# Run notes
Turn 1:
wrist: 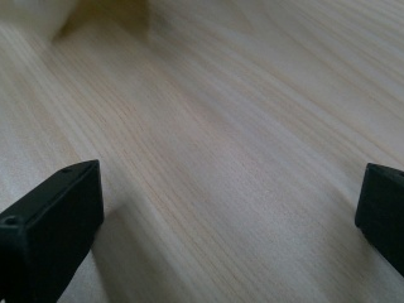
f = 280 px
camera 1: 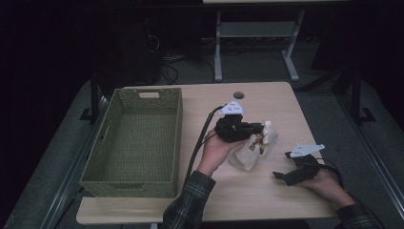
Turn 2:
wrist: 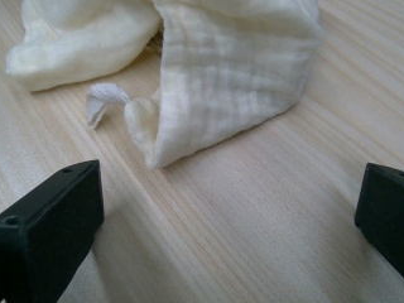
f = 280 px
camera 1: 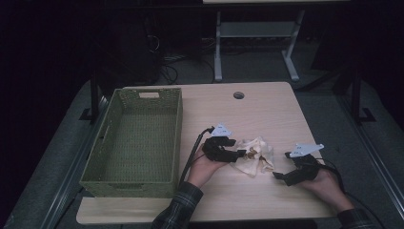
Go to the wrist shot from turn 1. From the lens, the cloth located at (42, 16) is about 150 mm away.
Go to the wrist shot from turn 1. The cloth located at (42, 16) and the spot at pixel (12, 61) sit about 34 mm from each other.
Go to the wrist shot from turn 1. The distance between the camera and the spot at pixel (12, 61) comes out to 135 mm.
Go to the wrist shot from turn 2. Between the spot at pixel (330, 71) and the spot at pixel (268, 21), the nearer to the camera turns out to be the spot at pixel (268, 21).
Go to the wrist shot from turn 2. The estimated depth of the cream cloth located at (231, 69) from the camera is 103 mm.
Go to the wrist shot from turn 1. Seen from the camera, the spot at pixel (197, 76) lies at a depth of 129 mm.
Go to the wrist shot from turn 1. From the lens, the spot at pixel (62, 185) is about 66 mm away.
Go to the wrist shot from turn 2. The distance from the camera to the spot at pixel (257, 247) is 93 mm.
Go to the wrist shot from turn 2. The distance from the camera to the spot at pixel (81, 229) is 71 mm.
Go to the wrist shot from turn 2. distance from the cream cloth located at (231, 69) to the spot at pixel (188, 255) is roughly 68 mm
